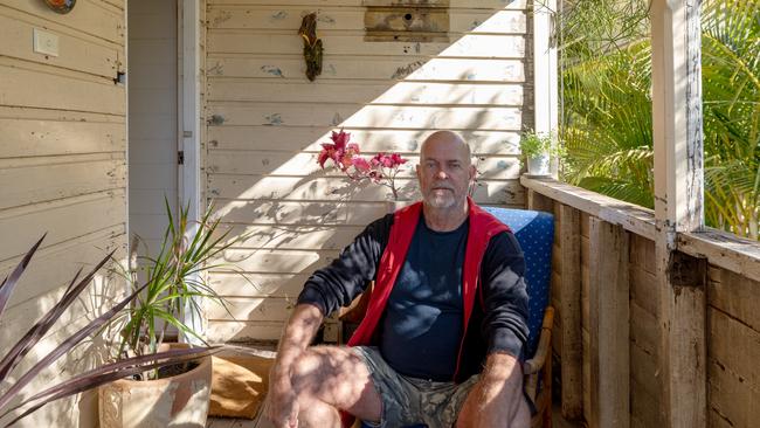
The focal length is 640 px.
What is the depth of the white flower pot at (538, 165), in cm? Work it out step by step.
Edges: (526, 165), (550, 165)
Physical size: about 12.4 cm
Size in the image = 550 - 526 = 24 px
Distance from the camera = focal length * physical size / size in the image = 640 * 12.4 / 24 = 330.7 cm
